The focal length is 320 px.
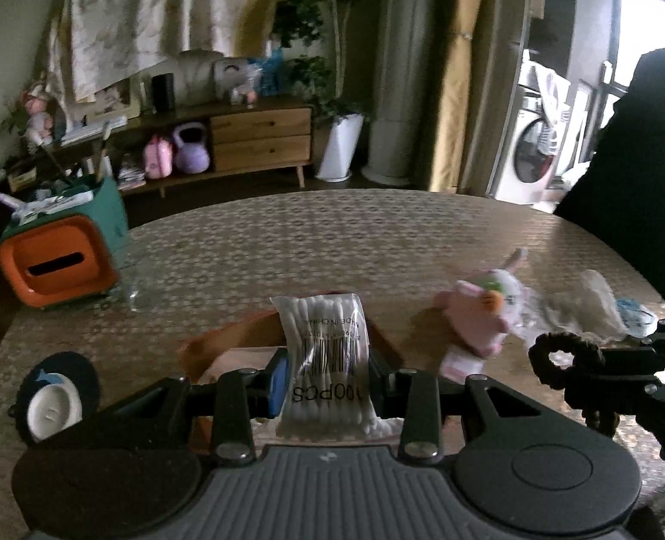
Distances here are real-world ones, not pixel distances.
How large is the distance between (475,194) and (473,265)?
4.623 ft

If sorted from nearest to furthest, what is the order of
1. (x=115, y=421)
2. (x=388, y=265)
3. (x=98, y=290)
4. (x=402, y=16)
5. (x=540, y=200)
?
(x=115, y=421)
(x=98, y=290)
(x=388, y=265)
(x=402, y=16)
(x=540, y=200)

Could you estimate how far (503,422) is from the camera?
6.3 cm

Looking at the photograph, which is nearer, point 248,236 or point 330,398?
point 330,398

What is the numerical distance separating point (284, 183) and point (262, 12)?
960mm

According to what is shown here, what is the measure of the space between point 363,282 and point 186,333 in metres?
0.243

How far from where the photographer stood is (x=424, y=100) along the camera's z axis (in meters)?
1.503

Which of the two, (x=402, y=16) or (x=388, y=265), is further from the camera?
(x=402, y=16)

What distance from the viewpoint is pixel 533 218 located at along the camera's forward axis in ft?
2.190

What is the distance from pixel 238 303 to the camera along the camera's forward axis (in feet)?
1.301

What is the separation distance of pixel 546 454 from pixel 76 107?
1939 mm

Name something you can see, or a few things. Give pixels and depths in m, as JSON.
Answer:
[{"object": "table", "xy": [330, 233], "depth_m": 0.531}]

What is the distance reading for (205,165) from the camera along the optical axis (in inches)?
56.48

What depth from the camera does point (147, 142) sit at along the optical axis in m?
1.381

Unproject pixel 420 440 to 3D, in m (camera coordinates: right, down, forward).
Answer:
(0.019, 0.037, 0.061)

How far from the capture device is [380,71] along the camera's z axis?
4.865 ft

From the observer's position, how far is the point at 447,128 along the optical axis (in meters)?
1.479

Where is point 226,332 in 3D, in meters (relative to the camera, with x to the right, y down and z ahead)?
(-0.100, 0.059, 0.291)
